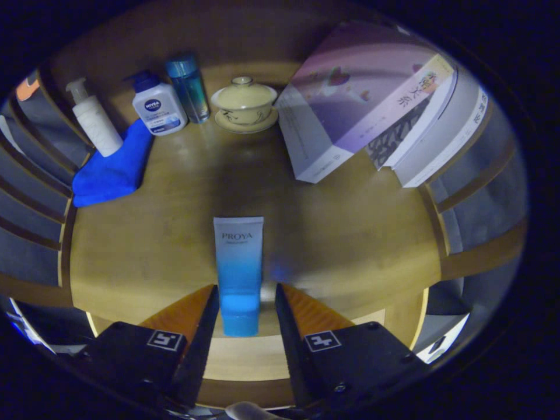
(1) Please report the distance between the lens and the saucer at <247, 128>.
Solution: 8 inches
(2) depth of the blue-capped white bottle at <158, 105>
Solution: 6 inches
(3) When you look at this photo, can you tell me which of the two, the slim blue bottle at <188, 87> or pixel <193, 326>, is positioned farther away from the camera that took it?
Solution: the slim blue bottle at <188, 87>
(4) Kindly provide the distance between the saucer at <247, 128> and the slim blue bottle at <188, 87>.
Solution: 4 inches
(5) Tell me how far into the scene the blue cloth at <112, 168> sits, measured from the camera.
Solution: 7 inches
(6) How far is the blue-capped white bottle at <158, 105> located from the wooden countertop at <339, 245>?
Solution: 11 inches
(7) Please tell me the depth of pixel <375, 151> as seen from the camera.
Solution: 8 inches
